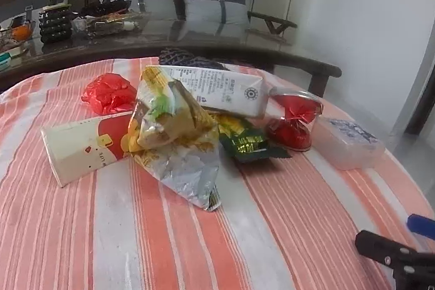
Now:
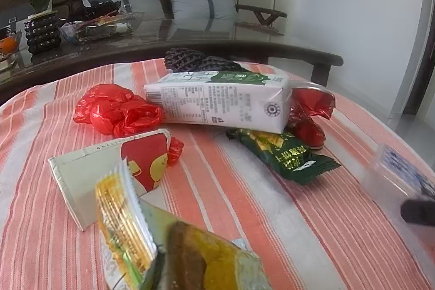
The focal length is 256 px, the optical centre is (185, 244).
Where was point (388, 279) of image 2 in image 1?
[328, 250]
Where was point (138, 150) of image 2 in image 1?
[113, 126]
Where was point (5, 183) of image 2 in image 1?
[6, 149]
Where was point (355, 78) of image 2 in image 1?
[358, 93]
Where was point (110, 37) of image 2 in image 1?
[117, 34]
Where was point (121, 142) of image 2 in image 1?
[100, 119]
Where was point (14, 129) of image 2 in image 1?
[19, 109]
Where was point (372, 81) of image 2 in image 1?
[376, 98]
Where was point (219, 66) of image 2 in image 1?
[203, 65]
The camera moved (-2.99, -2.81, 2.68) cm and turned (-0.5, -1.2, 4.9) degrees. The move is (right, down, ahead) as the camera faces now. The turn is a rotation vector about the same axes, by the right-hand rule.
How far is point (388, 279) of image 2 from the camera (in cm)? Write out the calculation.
In image 1: (328, 250)
Lens distortion: too large to triangulate
Depth ≈ 12.4 cm
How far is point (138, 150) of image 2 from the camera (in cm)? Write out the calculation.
In image 1: (113, 126)
Lens distortion: too large to triangulate
Depth ≈ 14.8 cm
